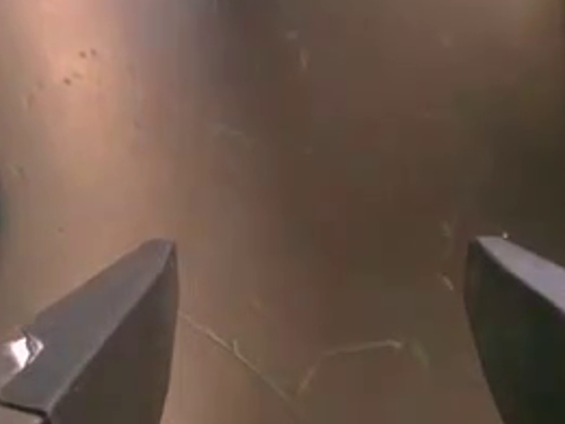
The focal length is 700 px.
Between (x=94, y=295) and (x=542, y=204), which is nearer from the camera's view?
(x=94, y=295)

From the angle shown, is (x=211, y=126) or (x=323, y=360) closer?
(x=323, y=360)

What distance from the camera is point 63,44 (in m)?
0.281

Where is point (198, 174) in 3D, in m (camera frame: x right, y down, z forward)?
(-0.031, -0.014, 0.262)

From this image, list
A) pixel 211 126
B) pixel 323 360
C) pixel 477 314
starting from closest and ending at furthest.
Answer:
pixel 477 314 < pixel 323 360 < pixel 211 126

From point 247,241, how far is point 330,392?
0.059m

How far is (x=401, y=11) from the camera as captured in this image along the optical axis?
0.973 feet

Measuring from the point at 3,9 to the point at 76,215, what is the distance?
101mm

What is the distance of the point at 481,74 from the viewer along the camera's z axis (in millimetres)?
286

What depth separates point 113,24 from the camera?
0.286 metres

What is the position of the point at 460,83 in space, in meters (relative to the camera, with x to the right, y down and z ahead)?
(0.072, -0.053, 0.284)

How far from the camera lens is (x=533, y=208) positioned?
26.5cm

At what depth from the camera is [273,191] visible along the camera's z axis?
0.261 meters

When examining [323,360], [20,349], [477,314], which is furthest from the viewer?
[323,360]

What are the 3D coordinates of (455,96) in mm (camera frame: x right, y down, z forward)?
(70, -47, 282)

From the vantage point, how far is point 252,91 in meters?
0.277

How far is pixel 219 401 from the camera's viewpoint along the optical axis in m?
0.231

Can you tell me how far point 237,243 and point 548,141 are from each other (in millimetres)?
129

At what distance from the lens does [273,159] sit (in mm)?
266

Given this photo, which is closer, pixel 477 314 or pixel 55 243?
pixel 477 314

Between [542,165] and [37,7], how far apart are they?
0.702 feet

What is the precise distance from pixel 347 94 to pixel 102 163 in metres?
0.099

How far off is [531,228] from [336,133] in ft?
0.264
